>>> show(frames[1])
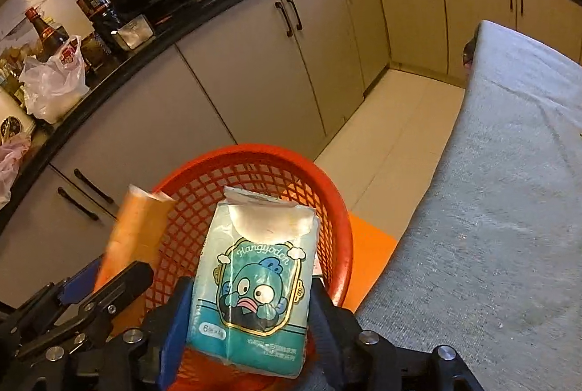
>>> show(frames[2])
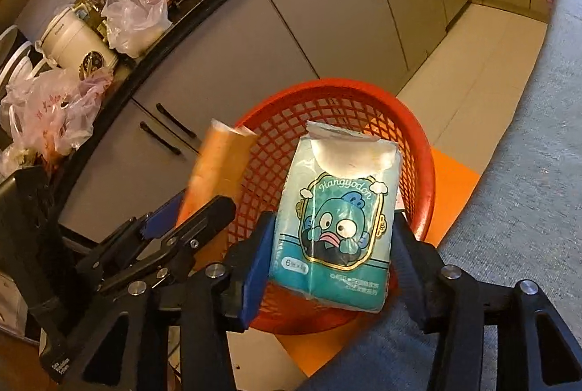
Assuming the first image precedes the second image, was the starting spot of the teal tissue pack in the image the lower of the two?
yes
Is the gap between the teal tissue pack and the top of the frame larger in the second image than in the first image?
no
